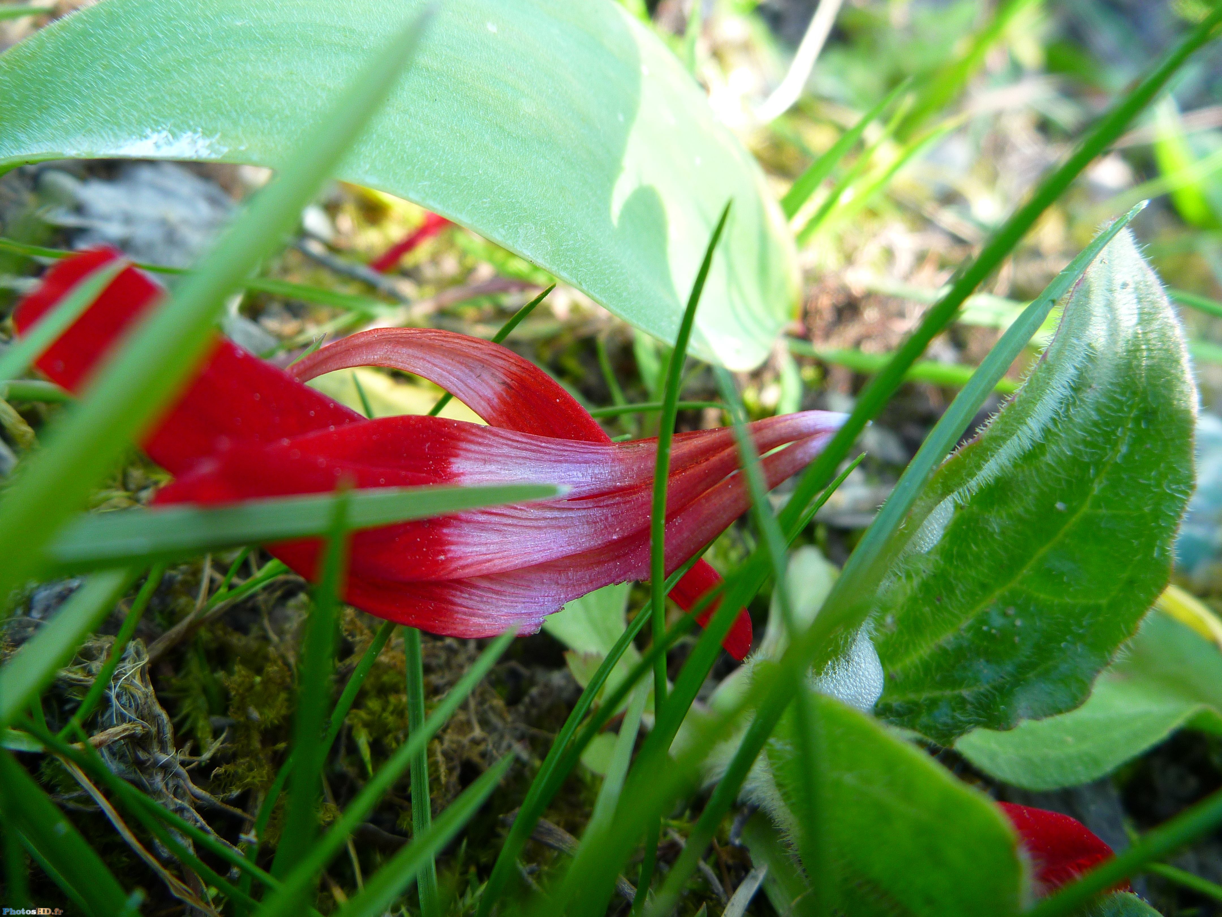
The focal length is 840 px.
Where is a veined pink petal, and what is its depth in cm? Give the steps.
Pixel: (496, 525)
Edge pixels: (164, 495), (834, 427)
Size in pixels = sqrt((834 - 164)^2 + (495 - 427)^2) = 673 px
Physical size ≈ 4.9 cm
Depth = focal length * physical size / size in pixels = 840 * 4.9 / 673 = 6.1 cm
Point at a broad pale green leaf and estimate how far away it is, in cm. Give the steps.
Pixel: (1045, 521)
Edge pixels: (935, 737), (1162, 290)
Size in pixels = sqrt((1162 - 935)^2 + (737 - 290)^2) = 501 px
Physical size ≈ 4.2 cm
Depth = focal length * physical size / size in pixels = 840 * 4.2 / 501 = 7.0 cm
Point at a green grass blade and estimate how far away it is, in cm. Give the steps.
Pixel: (664, 466)
Edge pixels: (639, 891), (727, 202)
Size in pixels = sqrt((727 - 639)^2 + (891 - 202)^2) = 695 px
Physical size ≈ 5.1 cm
Depth = focal length * physical size / size in pixels = 840 * 5.1 / 695 = 6.2 cm
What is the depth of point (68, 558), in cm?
4.0
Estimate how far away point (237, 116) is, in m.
0.066
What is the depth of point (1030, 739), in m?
0.088
